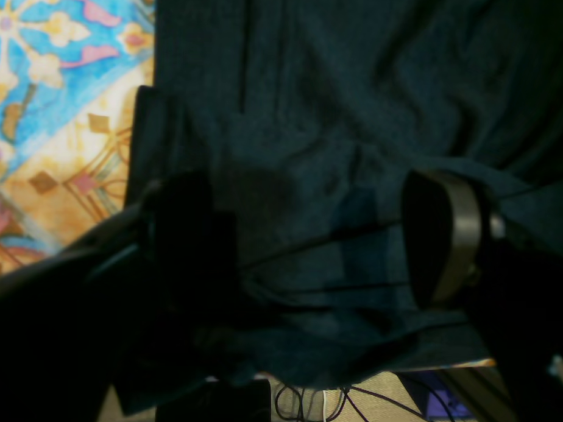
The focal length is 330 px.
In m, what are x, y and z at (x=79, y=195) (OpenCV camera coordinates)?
(-0.084, -0.007, 0.150)

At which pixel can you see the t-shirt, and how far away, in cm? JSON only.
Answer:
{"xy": [409, 81], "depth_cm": 15.1}

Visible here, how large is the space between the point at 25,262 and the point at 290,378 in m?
0.126

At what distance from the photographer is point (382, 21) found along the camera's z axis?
0.486ft

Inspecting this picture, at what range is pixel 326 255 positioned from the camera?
14.8 cm

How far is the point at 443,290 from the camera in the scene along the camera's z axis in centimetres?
7.8

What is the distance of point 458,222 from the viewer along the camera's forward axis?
6.9 centimetres

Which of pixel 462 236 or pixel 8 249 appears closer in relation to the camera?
pixel 462 236

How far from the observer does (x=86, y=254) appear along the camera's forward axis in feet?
0.223

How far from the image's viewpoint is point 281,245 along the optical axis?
15.1cm

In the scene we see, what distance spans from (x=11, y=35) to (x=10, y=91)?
0.88 inches

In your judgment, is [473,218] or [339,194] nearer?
[473,218]

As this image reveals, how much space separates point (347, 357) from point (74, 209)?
0.138 meters

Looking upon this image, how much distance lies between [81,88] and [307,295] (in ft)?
0.423

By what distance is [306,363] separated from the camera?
15.5 centimetres

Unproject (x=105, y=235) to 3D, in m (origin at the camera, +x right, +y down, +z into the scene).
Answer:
(-0.037, 0.005, 0.074)

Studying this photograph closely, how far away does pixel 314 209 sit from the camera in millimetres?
151
